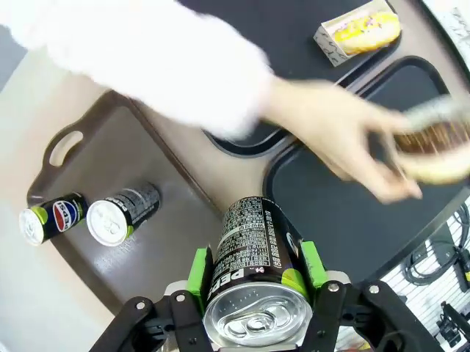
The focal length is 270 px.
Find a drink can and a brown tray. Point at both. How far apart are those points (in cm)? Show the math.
Drink can: at (116, 215), depth ≈ 26.3 cm
Brown tray: at (120, 150), depth ≈ 36.9 cm
Gap in the image plane ≈ 9.3 cm
Depth gap = 36.9 - 26.3 = 10.6 cm
Straight-line distance = sqrt(gap in the image plane^2 + depth gap^2) = sqrt(9.3^2 + 10.6^2) = 14.1 cm
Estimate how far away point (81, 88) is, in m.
0.356
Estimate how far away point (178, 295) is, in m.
0.122
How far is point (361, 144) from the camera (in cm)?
21.4
